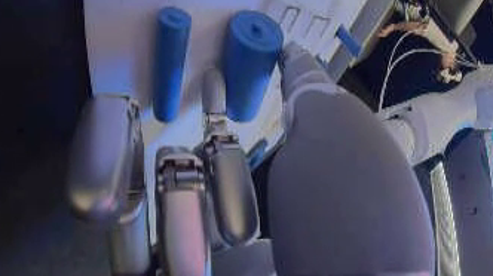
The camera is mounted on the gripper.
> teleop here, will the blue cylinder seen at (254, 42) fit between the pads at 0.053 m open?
Yes.
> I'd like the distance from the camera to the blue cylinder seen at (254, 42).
11.0 cm.
